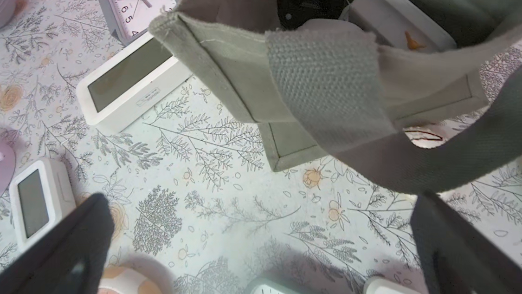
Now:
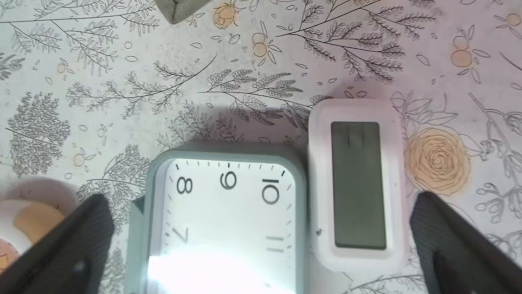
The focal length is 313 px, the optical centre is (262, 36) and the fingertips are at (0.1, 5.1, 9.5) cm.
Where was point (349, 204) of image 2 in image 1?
out of view
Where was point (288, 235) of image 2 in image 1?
out of view
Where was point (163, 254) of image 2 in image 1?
out of view
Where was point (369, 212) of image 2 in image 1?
out of view
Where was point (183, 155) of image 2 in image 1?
[270, 284]
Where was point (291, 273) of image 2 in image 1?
out of view
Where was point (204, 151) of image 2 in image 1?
[286, 287]
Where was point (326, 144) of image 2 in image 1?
out of view
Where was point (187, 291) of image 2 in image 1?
out of view
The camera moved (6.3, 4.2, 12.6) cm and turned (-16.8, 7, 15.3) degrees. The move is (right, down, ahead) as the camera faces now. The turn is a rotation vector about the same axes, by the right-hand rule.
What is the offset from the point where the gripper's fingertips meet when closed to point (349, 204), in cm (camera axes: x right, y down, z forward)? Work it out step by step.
In image 1: out of view, so can't triangulate
Depth ≈ 18.3 cm
Right of the camera ≈ 5.1 cm
Down from the camera ≈ 9.2 cm
From the fingertips = (right, down, depth) - fingertips = (5.1, 9.2, 18.3) - (0.1, 5.1, 9.5) = (5.0, 4.1, 8.8) cm
Between the fingers? no
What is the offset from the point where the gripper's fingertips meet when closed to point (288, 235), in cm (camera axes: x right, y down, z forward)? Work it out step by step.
In image 1: out of view, so can't triangulate
Depth ≈ 18.6 cm
Right of the camera ≈ 1.5 cm
Down from the camera ≈ 11.0 cm
From the fingertips = (right, down, depth) - fingertips = (1.5, 11.0, 18.6) - (0.1, 5.1, 9.5) = (1.4, 5.9, 9.1) cm
Between the fingers? no
